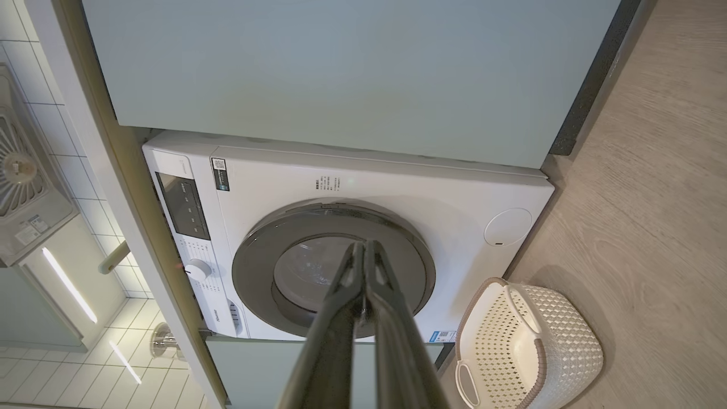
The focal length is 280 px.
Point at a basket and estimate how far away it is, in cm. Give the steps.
Location: (521, 347)
Edge pixels: (456, 342), (599, 343)
Size in the image = √((599 - 456)² + (343 - 342)²) = 143 px
True size ≈ 32.1 cm
Depth = focal length · true size / size in the image = 280 · 32.1 / 143 = 62.9 cm
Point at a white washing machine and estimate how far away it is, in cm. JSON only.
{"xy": [271, 202], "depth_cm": 55.8}
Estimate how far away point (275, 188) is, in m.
0.540
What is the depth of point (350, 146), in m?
0.512
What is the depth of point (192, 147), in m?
0.515
